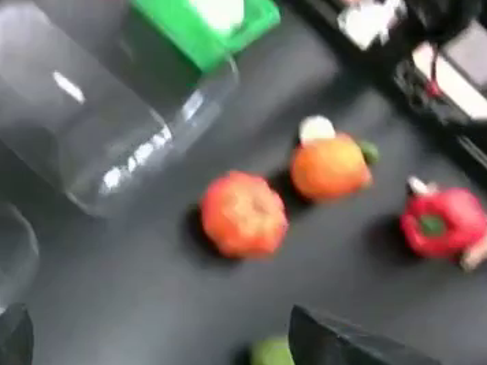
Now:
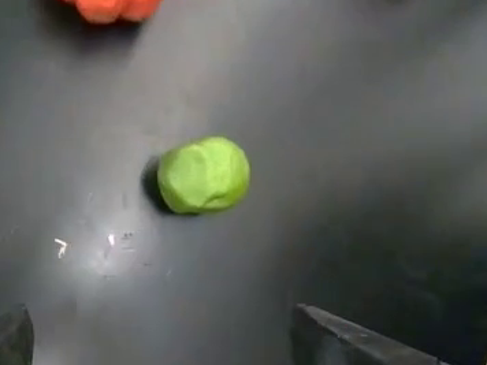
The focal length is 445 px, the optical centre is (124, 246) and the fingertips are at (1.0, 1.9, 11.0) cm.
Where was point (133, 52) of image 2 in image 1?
[237, 272]
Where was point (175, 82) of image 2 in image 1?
[268, 296]
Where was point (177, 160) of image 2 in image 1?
[269, 348]
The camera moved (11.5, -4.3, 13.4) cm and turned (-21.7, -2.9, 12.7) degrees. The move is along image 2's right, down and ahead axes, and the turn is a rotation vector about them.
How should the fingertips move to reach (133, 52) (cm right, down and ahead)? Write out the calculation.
In image 1: (237, 272)
Lens distortion: small
Corrected for the turn = (237, 272) rotated by (21.7, 2.9, -12.7) degrees = (253, 68)
Shift in x = 253 − 133 = 120 px
Pixels from centre = 253 − 124 = 129 px
Depth = (focal length × move right − pixels from centre × move ahead) ÷ shift = (445 × 11.5 − 129 × 13.4) ÷ 120 = (5117.5 − 1728.6) ÷ 120 = 3388.9 ÷ 120 = 28.2 cm
Right of the camera = (x − centre x) × depth ÷ focal length = (133 − 124) × 28.2 ÷ 445 = 0.6 cm
Down from the camera = (y − centre y) × depth ÷ focal length = (52 − 246) × 28.2 ÷ 445 = -12.3 cm
From the fingertips = (right, down, depth) − fingertips = (0.6, -12.3, 28.2) − (1.0, 1.9, 11.0) = (-0.4, -14.2, 17.2) cm
Between the fingers? no
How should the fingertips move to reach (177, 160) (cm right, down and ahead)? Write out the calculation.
In image 1: (269, 348)
Lens distortion: small
Corrected for the turn = (269, 348) rotated by (21.7, 2.9, -12.7) degrees = (295, 141)
Shift in x = 295 − 177 = 118 px
Pixels from centre = 295 − 124 = 171 px
Depth = (focal length × move right − pixels from centre × move ahead) ÷ shift = (445 × 11.5 − 171 × 13.4) ÷ 118 = (5117.5 − 2291.4) ÷ 118 = 2826.1 ÷ 118 = 23.9 cm
Right of the camera = (x − centre x) × depth ÷ focal length = (177 − 124) × 23.9 ÷ 445 = 2.8 cm
Down from the camera = (y − centre y) × depth ÷ focal length = (160 − 246) × 23.9 ÷ 445 = -4.6 cm
From the fingertips = (right, down, depth) − fingertips = (2.8, -4.6, 23.9) − (1.0, 1.9, 11.0) = (1.8, -6.5, 12.9) cm
Between the fingers? no
